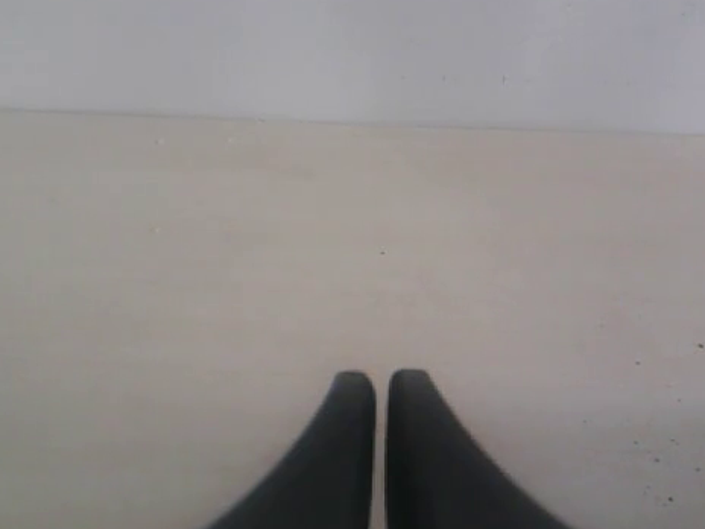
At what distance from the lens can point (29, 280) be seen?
44.9 centimetres

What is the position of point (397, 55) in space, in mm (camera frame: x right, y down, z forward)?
(37, -172, 616)

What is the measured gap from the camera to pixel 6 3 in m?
0.64

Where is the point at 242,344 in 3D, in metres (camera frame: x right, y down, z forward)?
(-0.057, 0.041, 0.388)

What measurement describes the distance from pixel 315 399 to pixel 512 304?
12.6 cm

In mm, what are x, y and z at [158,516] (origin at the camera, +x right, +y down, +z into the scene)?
(-75, 98, 299)

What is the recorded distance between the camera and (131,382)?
14.45 inches

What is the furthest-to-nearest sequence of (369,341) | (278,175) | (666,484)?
1. (278,175)
2. (369,341)
3. (666,484)

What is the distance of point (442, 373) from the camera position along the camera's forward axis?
361 mm

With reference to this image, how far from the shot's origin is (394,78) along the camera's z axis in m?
0.63

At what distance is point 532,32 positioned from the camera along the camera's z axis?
1.944 ft

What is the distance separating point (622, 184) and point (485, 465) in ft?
1.60

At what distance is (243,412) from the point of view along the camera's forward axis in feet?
1.13

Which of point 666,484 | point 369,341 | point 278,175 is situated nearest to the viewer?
point 666,484

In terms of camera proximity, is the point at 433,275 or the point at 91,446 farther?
the point at 433,275

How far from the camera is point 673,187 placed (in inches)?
20.67

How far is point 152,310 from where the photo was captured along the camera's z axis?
0.42m

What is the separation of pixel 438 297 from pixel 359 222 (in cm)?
10.0

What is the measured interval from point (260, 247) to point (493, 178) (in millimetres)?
185

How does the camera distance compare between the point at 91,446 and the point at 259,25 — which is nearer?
the point at 91,446

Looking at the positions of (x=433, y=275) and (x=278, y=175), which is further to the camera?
(x=278, y=175)

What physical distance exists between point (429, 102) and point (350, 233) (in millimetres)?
204

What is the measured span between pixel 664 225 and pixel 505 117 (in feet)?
0.65
